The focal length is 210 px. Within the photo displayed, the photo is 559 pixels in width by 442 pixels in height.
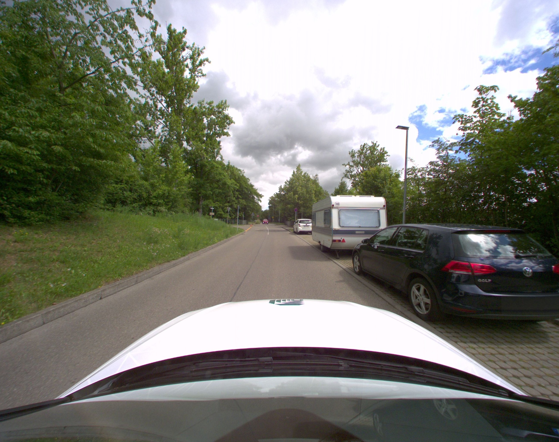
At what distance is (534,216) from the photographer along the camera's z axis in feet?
21.5

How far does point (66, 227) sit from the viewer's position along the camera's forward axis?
6552 mm

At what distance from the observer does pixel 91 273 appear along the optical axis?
4.61m

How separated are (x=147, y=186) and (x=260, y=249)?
10.5m

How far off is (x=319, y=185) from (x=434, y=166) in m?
42.8

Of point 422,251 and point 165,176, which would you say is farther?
point 165,176

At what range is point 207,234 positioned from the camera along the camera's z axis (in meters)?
14.8

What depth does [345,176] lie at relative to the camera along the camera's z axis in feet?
160

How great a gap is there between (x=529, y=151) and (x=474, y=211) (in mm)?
3333

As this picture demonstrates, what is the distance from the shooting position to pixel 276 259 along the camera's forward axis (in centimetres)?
817

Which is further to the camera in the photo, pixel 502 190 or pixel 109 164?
pixel 502 190

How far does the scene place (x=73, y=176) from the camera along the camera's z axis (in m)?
6.70

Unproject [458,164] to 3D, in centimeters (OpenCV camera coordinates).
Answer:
(692, -217, 829)

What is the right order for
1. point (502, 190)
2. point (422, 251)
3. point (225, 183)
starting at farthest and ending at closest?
point (225, 183) → point (502, 190) → point (422, 251)

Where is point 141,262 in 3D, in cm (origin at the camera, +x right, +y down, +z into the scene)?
(-408, 120, 603)

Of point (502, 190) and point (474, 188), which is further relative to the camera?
point (474, 188)

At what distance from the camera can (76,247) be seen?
561 centimetres

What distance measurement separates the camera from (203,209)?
27.3 m

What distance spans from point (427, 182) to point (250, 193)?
4978 centimetres

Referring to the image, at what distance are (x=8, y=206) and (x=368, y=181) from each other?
16211 millimetres

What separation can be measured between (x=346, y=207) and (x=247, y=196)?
142 feet

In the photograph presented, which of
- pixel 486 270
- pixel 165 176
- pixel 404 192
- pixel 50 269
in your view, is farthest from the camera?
pixel 165 176

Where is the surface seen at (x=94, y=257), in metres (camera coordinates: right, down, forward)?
(-4.96, 0.97, 5.49)
